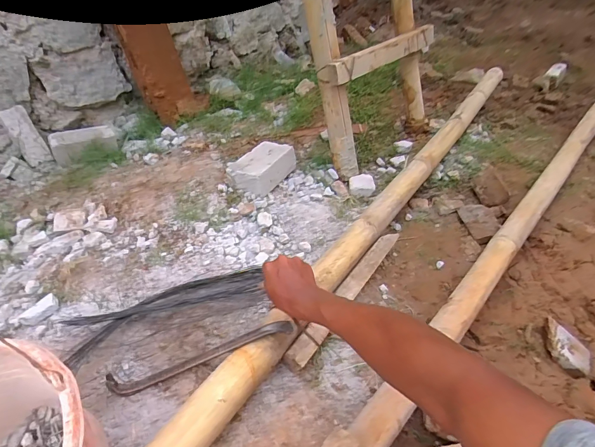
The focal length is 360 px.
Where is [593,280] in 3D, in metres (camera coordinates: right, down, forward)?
(0.720, 0.138, 0.874)

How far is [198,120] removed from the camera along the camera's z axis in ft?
4.759

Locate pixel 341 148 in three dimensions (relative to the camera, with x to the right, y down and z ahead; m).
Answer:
(0.131, -0.221, 1.068)

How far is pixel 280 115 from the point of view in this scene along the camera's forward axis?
1.448 m

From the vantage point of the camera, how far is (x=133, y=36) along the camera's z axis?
126.1 centimetres

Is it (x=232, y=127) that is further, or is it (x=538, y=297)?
(x=232, y=127)

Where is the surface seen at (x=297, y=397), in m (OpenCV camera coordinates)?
(-0.001, 0.294, 0.607)

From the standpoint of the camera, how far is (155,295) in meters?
0.709

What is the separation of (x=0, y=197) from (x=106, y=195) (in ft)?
1.091

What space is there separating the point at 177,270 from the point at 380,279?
0.456 m

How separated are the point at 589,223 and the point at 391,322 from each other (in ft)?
3.197

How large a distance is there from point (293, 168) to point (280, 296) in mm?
673

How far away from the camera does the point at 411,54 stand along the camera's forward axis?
3.875 ft

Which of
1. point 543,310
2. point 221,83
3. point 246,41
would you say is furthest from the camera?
point 246,41

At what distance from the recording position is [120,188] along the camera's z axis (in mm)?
1059

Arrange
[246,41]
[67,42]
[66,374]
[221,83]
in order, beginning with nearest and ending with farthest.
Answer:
[66,374] → [67,42] → [221,83] → [246,41]

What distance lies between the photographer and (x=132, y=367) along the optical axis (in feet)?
2.058

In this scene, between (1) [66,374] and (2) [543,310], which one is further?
(2) [543,310]

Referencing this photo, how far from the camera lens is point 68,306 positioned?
73.4cm

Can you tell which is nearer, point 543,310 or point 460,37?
point 543,310

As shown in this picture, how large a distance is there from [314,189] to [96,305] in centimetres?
62.7

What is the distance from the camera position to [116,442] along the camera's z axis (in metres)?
0.559

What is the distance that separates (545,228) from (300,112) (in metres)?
0.933
